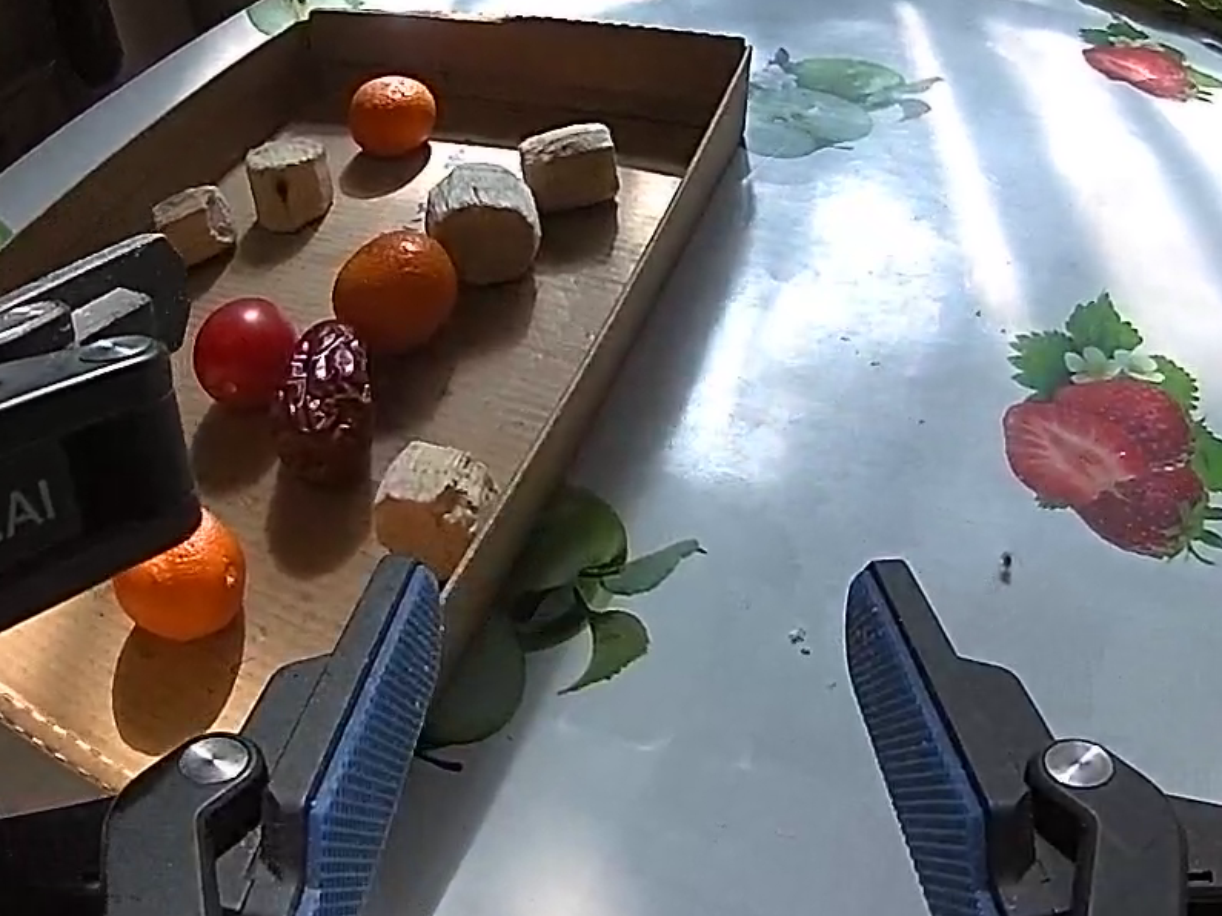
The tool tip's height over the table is 0.066 m.
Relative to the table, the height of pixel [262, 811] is 0.100 m.
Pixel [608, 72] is 0.019 m above the table.
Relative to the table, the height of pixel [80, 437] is 0.125 m.
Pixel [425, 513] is 0.025 m above the table.
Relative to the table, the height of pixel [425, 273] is 0.029 m.
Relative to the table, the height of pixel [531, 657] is 0.000 m.
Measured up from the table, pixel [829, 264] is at 0.000 m.
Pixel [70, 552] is 0.117 m above the table.
